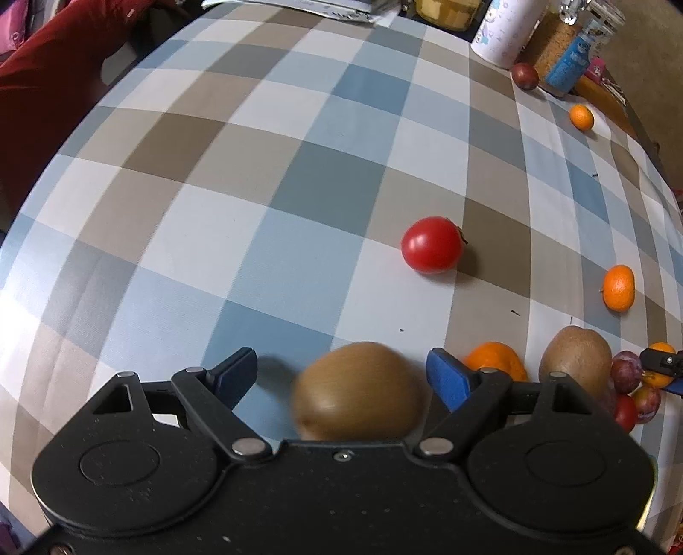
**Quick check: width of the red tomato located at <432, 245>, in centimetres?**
4 cm.

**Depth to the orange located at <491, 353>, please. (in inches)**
6 in.

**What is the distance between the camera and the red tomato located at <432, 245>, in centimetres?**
17 cm.

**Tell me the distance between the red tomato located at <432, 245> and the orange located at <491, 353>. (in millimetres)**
68 mm.

